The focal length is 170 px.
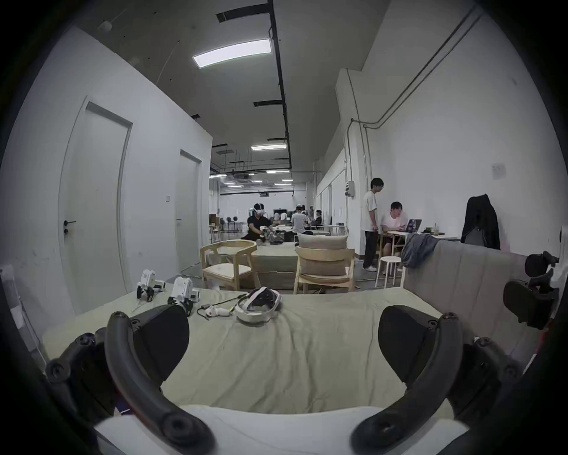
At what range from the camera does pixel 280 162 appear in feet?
27.595

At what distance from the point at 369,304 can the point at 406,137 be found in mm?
3124

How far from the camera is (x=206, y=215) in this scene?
3.655 metres

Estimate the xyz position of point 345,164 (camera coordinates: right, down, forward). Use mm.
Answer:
(1738, -1793, 4315)

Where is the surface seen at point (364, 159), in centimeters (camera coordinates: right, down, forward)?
(187.2, -159.3, 344.4)

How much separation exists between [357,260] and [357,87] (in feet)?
15.082

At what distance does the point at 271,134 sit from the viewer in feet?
24.881

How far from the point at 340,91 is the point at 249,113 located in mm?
3615

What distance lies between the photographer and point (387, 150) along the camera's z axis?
3073mm

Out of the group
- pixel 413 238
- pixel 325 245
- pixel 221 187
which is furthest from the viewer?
pixel 221 187

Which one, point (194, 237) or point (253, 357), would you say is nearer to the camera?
point (253, 357)

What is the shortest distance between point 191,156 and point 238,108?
154.18 inches

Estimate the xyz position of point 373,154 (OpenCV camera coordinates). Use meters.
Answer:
(2.116, -1.744, 3.371)

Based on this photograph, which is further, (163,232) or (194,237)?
(194,237)

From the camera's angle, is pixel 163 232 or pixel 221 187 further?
pixel 221 187

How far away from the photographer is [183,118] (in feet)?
7.780

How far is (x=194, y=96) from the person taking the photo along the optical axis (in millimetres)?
4055

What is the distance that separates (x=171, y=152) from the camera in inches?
89.38

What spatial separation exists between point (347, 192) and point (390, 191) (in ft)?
3.577

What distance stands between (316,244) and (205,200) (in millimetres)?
3198

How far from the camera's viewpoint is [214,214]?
651.9 centimetres

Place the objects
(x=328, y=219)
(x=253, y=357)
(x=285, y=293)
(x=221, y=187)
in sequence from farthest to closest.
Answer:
(x=221, y=187)
(x=328, y=219)
(x=285, y=293)
(x=253, y=357)

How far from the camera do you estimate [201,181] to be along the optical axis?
340.3 centimetres
